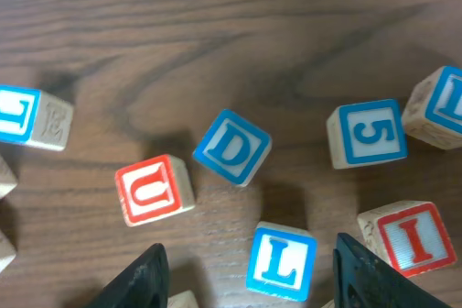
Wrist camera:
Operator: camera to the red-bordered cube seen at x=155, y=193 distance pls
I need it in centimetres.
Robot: 15.2 cm.
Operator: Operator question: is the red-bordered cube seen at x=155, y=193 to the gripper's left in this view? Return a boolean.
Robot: True
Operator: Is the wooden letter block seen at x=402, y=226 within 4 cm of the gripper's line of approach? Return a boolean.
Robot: False
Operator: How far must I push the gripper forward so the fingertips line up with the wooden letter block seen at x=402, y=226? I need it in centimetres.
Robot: 4.2 cm.
